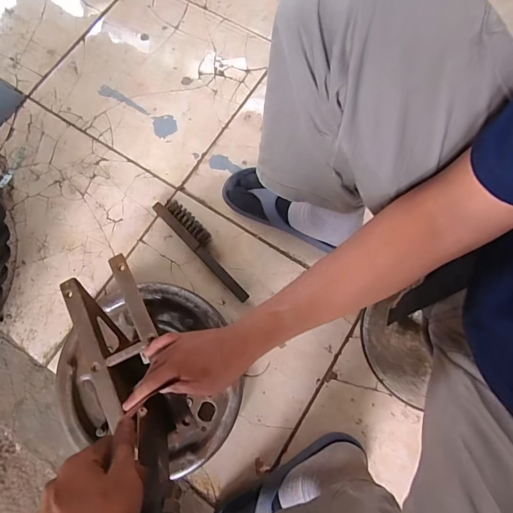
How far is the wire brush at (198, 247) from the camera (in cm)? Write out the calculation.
Opposite edges: (157, 202), (249, 298)
Real size parallel to the image plane ≈ 24.3 cm
Size in pixels = √((249 − 157)² + (298 − 202)²) = 133 px
Focal length ≈ 360 px
Distance from the camera = focal length × real size ÷ size in pixels = 360 × 24.3 ÷ 133 = 65.8 cm
